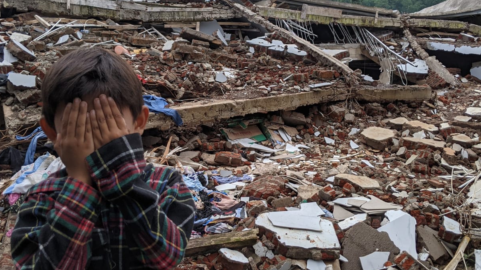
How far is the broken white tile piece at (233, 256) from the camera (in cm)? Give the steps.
Edge pixels: (218, 252), (248, 259)
Physical size ≈ 22.8 cm
Size in pixels = sqrt((248 - 218)^2 + (259 - 252)^2) = 31 px
Focal length ≈ 390 px
Depth = focal length * physical size / size in pixels = 390 * 22.8 / 31 = 286.8 cm
